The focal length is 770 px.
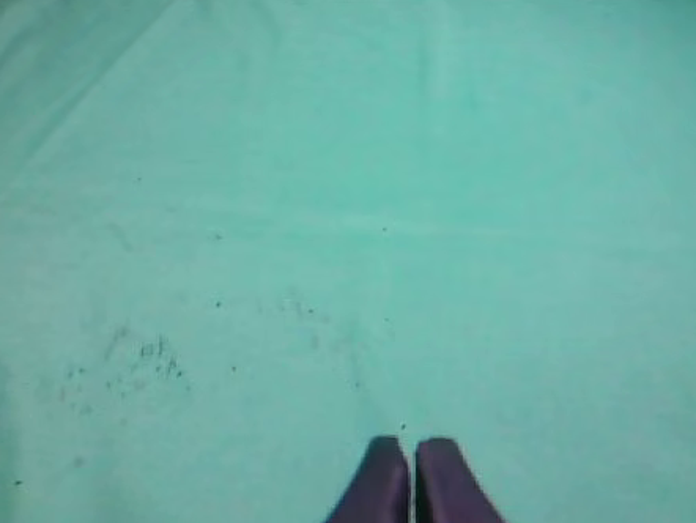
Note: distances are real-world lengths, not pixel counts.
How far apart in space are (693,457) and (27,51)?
21.94 inches

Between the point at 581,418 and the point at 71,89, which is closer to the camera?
the point at 581,418

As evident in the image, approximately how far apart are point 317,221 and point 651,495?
214 millimetres

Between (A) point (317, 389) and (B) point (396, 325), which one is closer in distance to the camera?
(A) point (317, 389)

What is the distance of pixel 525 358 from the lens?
1.026ft

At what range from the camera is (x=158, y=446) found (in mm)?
295

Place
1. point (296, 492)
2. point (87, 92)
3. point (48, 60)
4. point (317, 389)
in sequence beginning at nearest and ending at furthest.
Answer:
point (296, 492) → point (317, 389) → point (87, 92) → point (48, 60)

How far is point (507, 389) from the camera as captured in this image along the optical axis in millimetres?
300

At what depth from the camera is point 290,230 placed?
399mm

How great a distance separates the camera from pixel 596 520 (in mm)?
252

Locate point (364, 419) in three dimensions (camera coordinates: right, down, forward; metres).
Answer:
(0.006, 0.060, 0.295)

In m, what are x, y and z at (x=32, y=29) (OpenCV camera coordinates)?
(-0.254, -0.188, 0.654)

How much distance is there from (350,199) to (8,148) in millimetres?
224

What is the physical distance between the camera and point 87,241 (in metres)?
0.407

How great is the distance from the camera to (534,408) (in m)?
0.292

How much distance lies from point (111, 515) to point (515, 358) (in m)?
0.162

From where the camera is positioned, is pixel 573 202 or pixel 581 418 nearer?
pixel 581 418

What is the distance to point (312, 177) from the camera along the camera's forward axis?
1.441ft

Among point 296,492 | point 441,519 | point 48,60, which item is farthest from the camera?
point 48,60

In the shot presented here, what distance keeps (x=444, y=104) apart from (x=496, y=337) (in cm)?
21.6

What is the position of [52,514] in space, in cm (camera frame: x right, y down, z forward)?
(-10.1, 8.7, 27.6)

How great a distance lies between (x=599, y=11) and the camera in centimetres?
59.1
